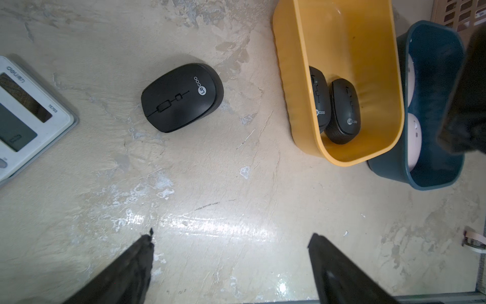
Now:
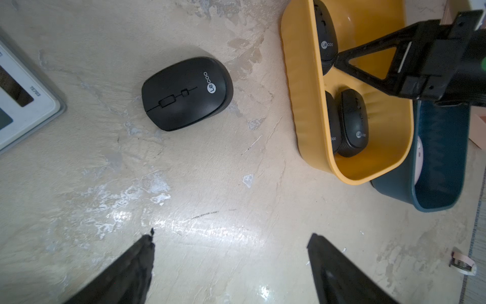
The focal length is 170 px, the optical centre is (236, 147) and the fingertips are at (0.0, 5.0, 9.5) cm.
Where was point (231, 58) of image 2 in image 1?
[220, 61]
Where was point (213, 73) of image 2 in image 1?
[202, 77]
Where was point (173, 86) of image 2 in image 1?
[168, 92]
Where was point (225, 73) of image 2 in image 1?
[214, 75]
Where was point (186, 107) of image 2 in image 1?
[181, 110]
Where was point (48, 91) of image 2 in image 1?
[63, 107]
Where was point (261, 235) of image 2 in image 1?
[261, 223]
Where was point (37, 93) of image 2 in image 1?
[54, 110]
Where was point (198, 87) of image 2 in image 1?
[190, 91]
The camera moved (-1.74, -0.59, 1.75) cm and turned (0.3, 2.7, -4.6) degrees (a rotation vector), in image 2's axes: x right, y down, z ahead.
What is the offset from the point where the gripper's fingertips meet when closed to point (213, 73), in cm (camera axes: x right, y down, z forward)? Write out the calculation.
In image 1: (202, 77)
Lens distortion: small
Corrected for the turn = (202, 77) rotated by (-0.3, -2.7, 4.6) degrees = (199, 75)
Disparity in x = 199 - 213 = -14 px
Pixels from centre = 199 - 236 = -37 px
Depth = (focal length · move right - pixels from centre · move ahead) / disparity = (170 · (-1.74) - (-37) · 1.75) / (-14) = (-295.8 - (-64.75)) / (-14) = -231.05 / (-14) = 16.5 cm
Right of the camera ≈ -2.2 cm
Down from the camera ≈ -6.7 cm
From the fingertips = (right, down, depth) - fingertips = (-2.2, -6.7, 16.5) - (0.0, 5.0, 9.5) = (-2.2, -11.7, 7.0) cm
Between the fingers? no
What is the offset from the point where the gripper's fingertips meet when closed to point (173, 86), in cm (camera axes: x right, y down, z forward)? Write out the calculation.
In image 1: (168, 92)
Lens distortion: small
Corrected for the turn = (168, 92) rotated by (-0.3, -2.7, 4.6) degrees = (163, 86)
Disparity in x = 163 - 173 = -10 px
Pixels from centre = 163 - 236 = -73 px
Depth = (focal length · move right - pixels from centre · move ahead) / disparity = (170 · (-1.74) - (-73) · 1.75) / (-10) = (-295.8 - (-127.75)) / (-10) = -168.05 / (-10) = 16.8 cm
Right of the camera ≈ -6.2 cm
Down from the camera ≈ -5.6 cm
From the fingertips = (right, down, depth) - fingertips = (-6.2, -5.6, 16.8) - (0.0, 5.0, 9.5) = (-6.2, -10.6, 7.3) cm
Between the fingers? no
